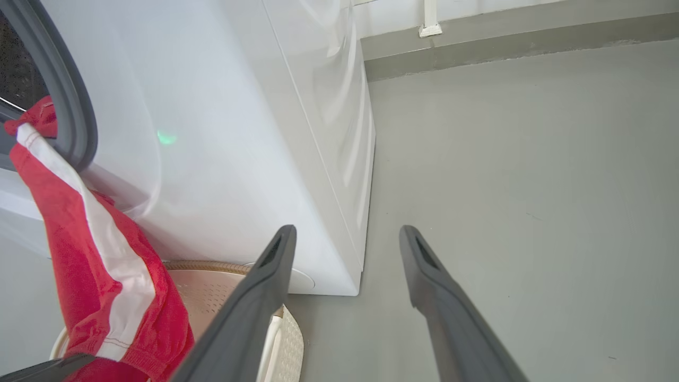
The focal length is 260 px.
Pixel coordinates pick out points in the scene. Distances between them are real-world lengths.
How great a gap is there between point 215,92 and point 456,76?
79.5 cm

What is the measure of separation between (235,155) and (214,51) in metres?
0.08

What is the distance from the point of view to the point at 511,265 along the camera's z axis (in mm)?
380

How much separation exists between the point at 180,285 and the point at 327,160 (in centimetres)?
31.8

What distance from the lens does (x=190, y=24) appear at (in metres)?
0.13

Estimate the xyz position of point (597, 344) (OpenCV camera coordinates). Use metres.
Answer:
(0.303, 0.181, 0.291)

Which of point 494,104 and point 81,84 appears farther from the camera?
point 494,104

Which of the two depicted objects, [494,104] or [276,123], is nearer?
[276,123]

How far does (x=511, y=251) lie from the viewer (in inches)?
15.51

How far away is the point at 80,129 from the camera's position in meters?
0.22

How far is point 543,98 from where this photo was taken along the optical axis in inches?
24.01

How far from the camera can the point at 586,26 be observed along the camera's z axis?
681 mm

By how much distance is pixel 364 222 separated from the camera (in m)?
0.45

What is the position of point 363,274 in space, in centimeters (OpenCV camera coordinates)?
(3.9, 13.8, 43.3)

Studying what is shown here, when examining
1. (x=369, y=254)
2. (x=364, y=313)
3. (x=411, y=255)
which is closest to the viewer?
(x=411, y=255)

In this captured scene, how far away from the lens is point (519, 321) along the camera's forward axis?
33.0cm

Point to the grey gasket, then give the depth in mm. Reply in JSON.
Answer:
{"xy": [74, 106], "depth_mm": 206}

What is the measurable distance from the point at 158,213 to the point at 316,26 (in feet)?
0.85
